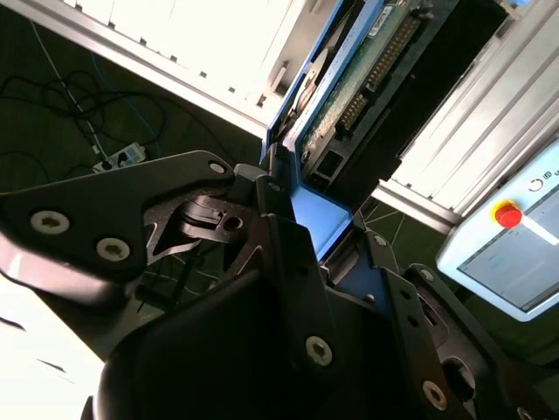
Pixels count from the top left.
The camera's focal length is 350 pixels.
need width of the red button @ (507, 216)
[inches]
1.2 in

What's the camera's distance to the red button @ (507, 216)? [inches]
17.8 in

